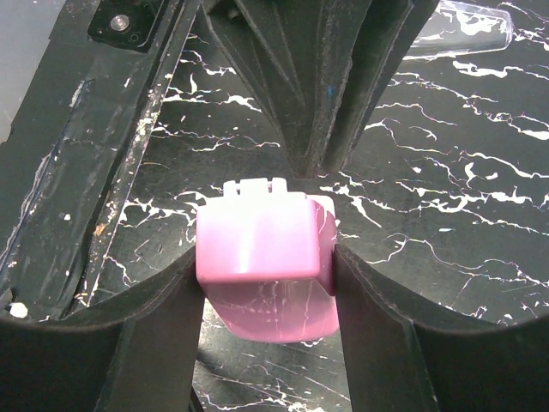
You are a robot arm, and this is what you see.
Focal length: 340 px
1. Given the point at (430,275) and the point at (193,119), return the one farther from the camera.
the point at (193,119)
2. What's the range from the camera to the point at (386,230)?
29.9 cm
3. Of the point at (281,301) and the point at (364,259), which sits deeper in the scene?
the point at (364,259)
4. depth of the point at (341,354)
27.7 cm
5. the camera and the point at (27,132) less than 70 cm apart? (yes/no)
yes
